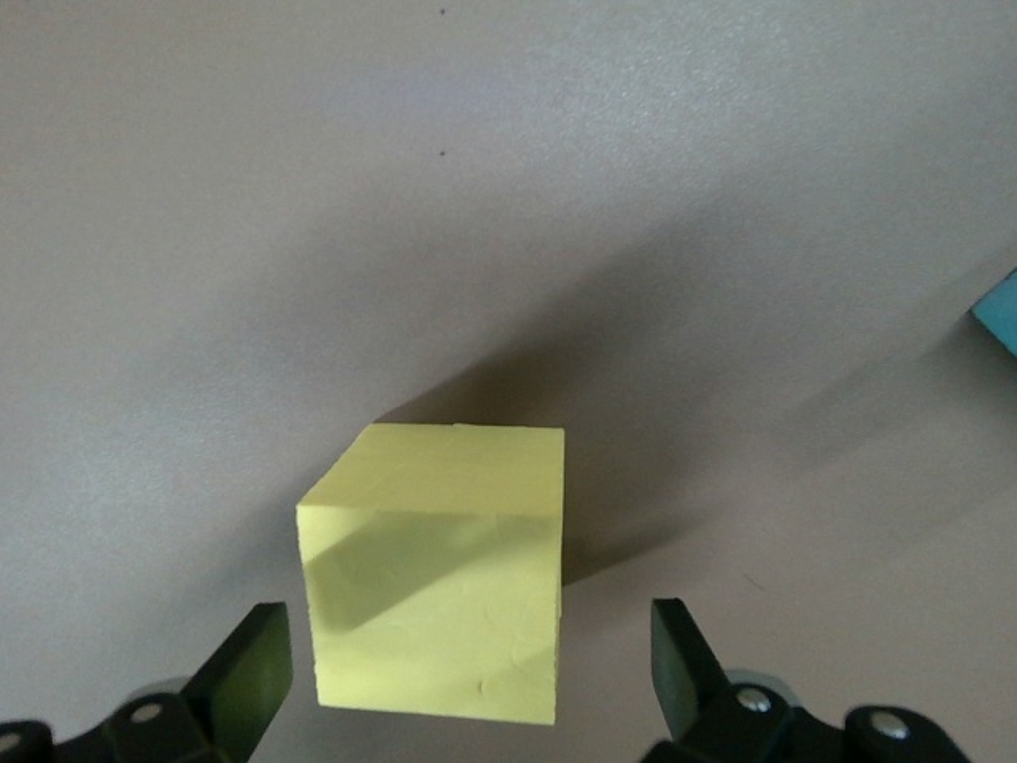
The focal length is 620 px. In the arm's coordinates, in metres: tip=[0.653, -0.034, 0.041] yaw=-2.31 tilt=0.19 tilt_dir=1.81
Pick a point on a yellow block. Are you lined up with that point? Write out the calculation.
Yellow block: pixel (433, 525)
Where the gripper would land: (471, 608)
Error right in the image: about -0.006 m
Error up in the image: about 0.031 m
Image right, in the arm's axes = (cos(yaw), sin(yaw)) = (cos(-2.31), sin(-2.31)) = (-0.674, -0.739)
Image up, in the arm's axes = (-sin(yaw), cos(yaw)) = (0.739, -0.674)
Move = error right * image right + error up * image up = -0.006 * (-0.674, -0.739) + 0.031 * (0.739, -0.674) = (0.027, -0.016) m
Target = tip + move = (0.653, -0.034) + (0.027, -0.016) = (0.680, -0.050) m
Length of the move = sqrt(0.027^2 + (-0.016)^2) = 0.031 m
Lined up (within 0.02 m)? 0.031 >= 0.02, so no
